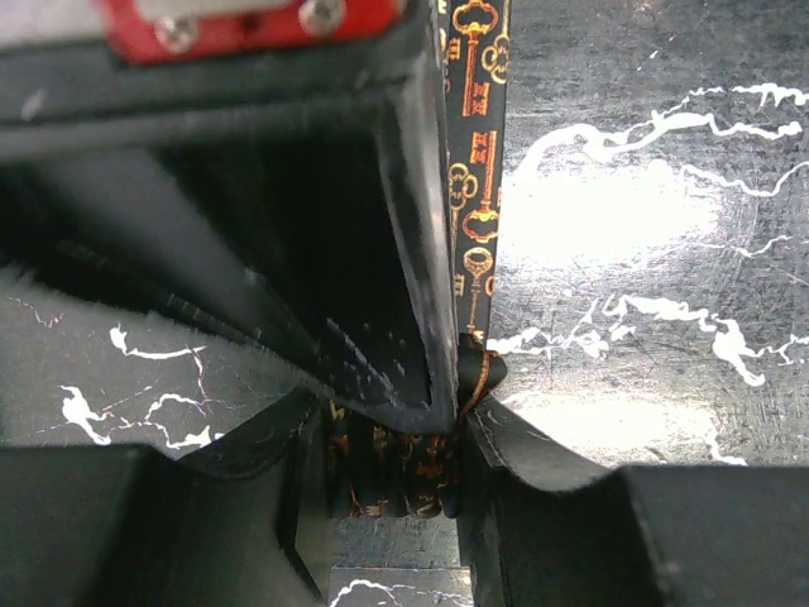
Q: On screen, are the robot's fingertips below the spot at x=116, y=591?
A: No.
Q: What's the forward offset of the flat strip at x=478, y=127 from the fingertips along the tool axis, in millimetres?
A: Approx. 18 mm.
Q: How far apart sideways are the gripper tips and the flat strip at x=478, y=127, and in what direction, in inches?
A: Best guess: 0.7 in to the right.
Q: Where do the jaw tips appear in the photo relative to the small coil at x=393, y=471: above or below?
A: The jaw tips appear above the small coil at x=393, y=471 in the photo.
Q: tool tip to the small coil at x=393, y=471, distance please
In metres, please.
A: It's 0.046 m.
